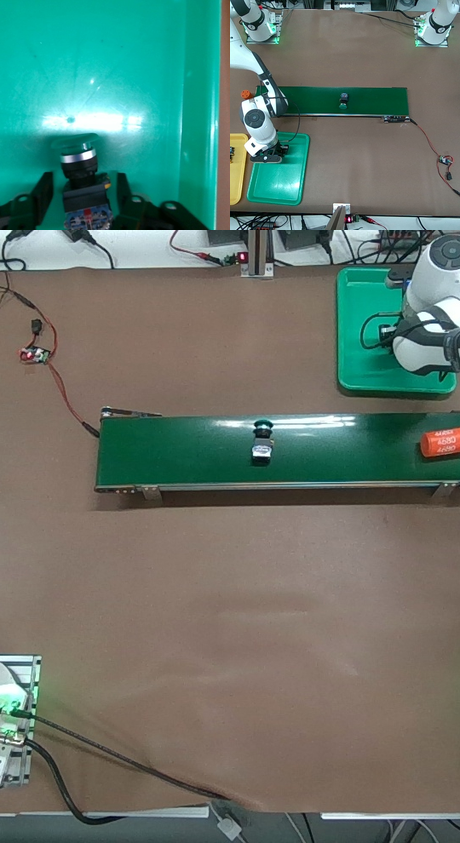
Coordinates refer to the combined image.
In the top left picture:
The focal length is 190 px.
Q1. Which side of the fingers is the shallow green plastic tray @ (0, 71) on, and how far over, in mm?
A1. Estimate: 79 millimeters to the left.

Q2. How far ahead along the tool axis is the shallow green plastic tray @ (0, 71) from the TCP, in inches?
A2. Approximately 0.8 inches.

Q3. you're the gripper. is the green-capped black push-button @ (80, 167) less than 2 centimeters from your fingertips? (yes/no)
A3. No

